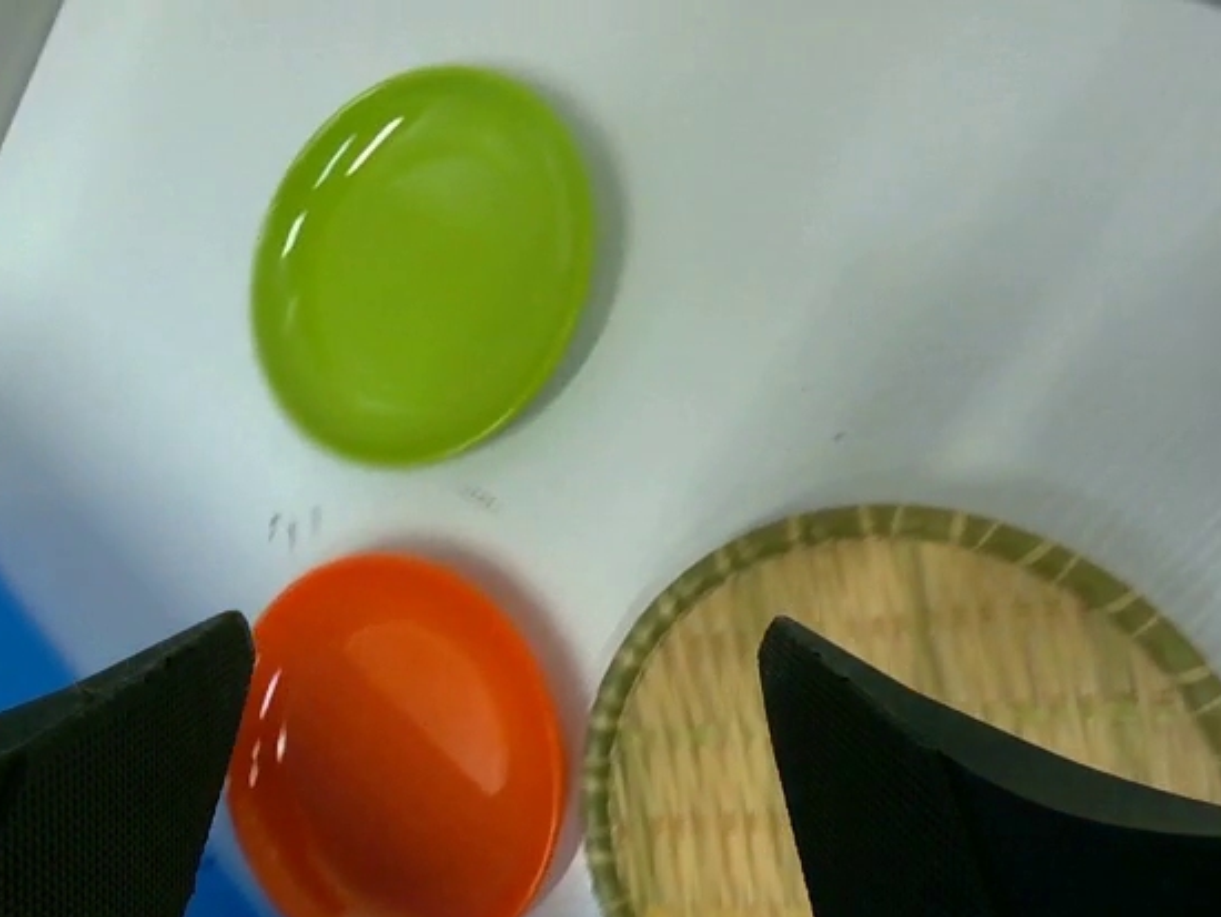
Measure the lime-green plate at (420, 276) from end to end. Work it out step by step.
Real size ≈ 14.9 cm
Opposite edges: (358, 459), (488, 71)
Size in the image = √((488 - 358)² + (459 - 71)²) = 409 px
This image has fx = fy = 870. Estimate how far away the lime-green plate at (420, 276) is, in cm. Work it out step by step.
Depth = focal length · real size / size in the image = 870 · 14.9 / 409 = 31.7 cm
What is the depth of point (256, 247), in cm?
35.6
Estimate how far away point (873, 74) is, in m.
0.269
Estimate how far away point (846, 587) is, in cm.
25.1
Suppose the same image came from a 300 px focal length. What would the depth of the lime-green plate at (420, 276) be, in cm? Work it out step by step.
Depth = focal length · real size / size in the image = 300 · 14.9 / 409 = 10.9 cm
